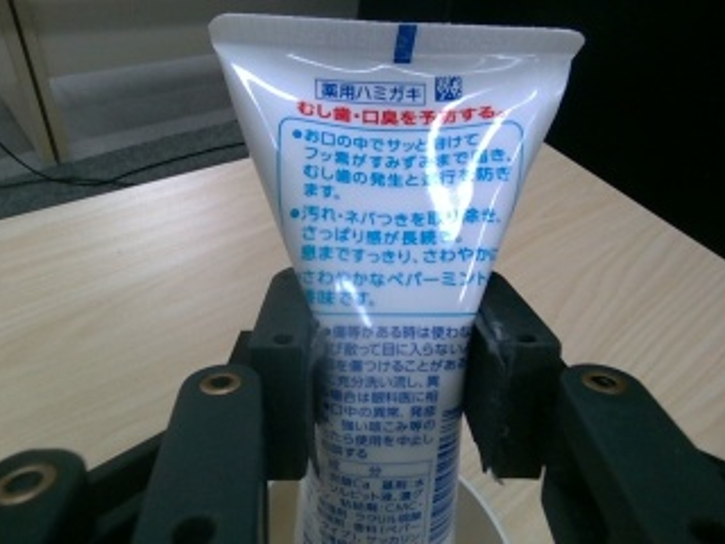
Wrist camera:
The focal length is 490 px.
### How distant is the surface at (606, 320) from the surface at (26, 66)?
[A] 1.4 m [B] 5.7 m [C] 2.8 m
A

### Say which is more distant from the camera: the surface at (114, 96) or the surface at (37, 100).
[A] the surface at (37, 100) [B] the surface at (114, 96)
B

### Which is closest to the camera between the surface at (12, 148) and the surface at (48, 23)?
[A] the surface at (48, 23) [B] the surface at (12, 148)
A

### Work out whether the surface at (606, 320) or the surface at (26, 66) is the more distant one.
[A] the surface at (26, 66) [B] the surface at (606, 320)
A

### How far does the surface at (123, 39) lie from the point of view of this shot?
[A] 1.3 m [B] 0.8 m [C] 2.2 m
A

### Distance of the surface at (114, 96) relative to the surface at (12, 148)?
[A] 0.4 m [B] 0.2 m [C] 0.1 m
A

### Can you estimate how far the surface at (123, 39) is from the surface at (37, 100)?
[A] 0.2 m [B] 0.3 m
B

